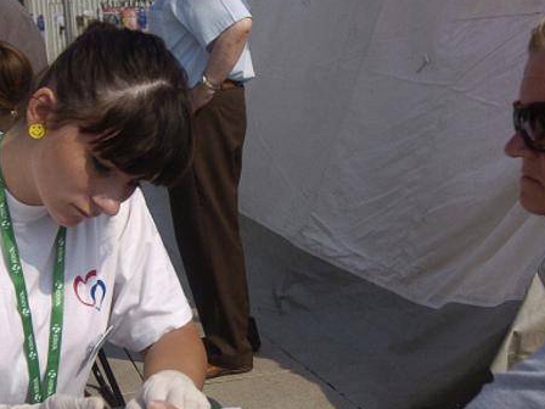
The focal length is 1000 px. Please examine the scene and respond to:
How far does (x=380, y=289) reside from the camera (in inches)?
211

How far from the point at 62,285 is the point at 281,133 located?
5.26 meters

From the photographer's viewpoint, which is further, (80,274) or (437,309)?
(437,309)

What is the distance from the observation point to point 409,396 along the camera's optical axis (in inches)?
147

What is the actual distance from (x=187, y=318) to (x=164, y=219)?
233 inches

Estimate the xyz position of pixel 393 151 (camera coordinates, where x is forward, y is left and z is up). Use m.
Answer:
(5.13, -0.63, 0.27)

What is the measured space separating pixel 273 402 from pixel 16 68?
1.66 m

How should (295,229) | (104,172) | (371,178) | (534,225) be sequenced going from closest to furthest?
(104,172) → (534,225) → (371,178) → (295,229)

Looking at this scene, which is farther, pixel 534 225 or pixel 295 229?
pixel 295 229

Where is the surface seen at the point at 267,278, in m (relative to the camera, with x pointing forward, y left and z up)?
(6.02, 0.03, -0.44)

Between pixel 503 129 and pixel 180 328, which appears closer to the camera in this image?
pixel 180 328

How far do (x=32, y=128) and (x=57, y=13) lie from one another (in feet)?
87.0

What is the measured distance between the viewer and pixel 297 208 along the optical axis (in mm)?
6337

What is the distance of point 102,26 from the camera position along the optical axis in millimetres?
1725

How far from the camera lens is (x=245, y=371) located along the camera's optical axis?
431cm

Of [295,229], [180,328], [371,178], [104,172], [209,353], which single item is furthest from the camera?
[295,229]

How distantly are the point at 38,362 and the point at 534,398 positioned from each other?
33.6 inches

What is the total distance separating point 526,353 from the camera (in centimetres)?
340

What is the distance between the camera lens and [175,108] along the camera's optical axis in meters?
1.58

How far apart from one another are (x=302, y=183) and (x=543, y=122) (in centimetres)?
495

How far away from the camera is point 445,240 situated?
438 centimetres

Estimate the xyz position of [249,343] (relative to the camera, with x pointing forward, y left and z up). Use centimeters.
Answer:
(447, 10, -62)

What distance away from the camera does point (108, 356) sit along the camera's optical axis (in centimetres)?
455
